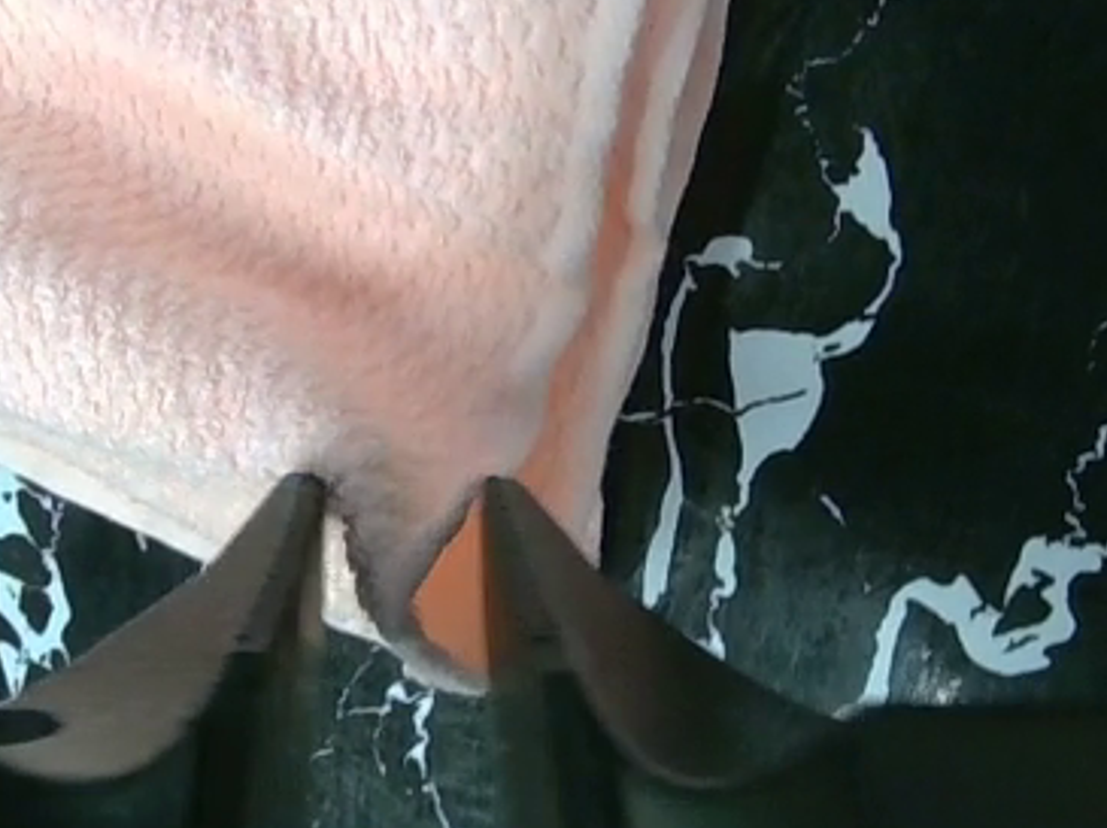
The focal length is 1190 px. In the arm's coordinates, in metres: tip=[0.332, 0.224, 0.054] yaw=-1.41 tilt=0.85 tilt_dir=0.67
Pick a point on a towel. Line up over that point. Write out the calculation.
Towel: pixel (177, 89)
Going straight down, the gripper lands at: (413, 501)
Error right in the image ≈ -0.043 m
Error up in the image ≈ 0.055 m
Image right, in the arm's axes = (cos(yaw), sin(yaw)) = (cos(-1.41), sin(-1.41)) = (0.160, -0.987)
Image up, in the arm's axes = (-sin(yaw), cos(yaw)) = (0.987, 0.160)
Move = error right × image right + error up × image up = -0.043 × (0.160, -0.987) + 0.055 × (0.987, 0.160) = (0.047, 0.051) m
Goal = tip + move = (0.332, 0.224) + (0.047, 0.051) = (0.379, 0.275) m
Length of the move = √(0.047² + 0.051²) = 0.069 m
Lined up before moving (within 0.02 m)? 0.069 ≥ 0.02, so no
